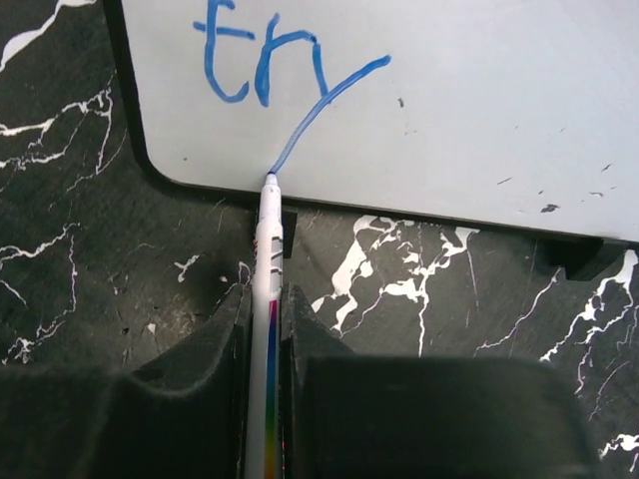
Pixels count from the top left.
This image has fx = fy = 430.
In the real scene, the spot at [33, 179] and the spot at [409, 257] are separated by 19.2 centimetres, point to point.
The real-world distance between the spot at [384, 229] and the spot at [371, 291] is approximately 3.4 centimetres.
The distance from the camera to the spot at [384, 229] is 22.9 centimetres.
The camera's distance to the spot at [60, 236] comes out to 20.1 centimetres.
